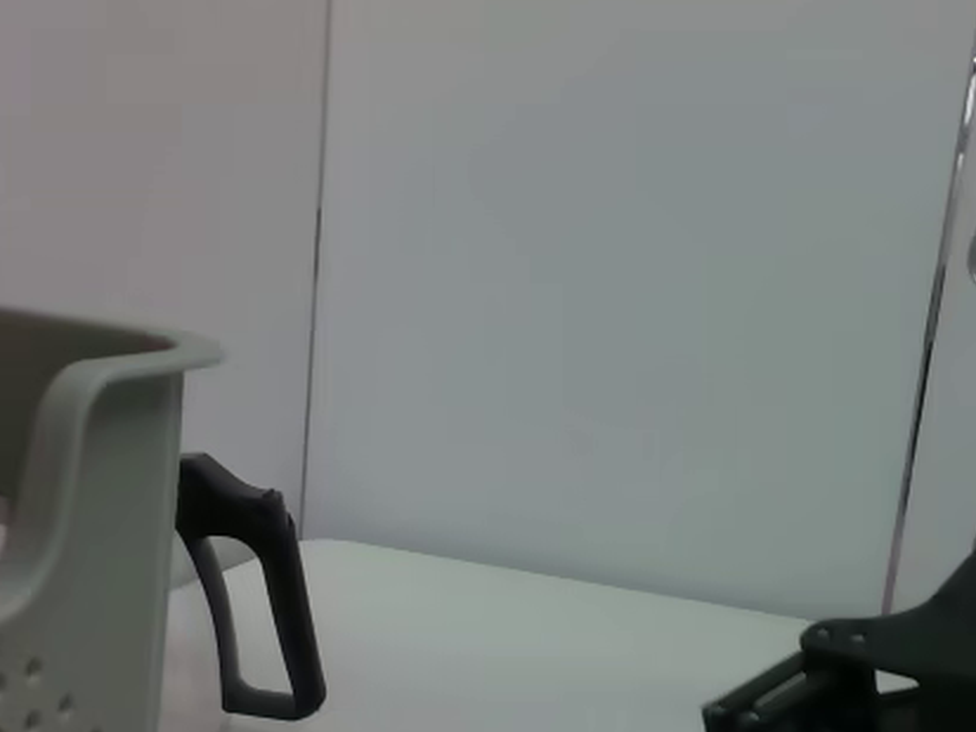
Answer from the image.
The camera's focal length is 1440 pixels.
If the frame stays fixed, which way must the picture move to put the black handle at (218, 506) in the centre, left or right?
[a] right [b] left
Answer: a
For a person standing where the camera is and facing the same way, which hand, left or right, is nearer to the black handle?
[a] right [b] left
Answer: b
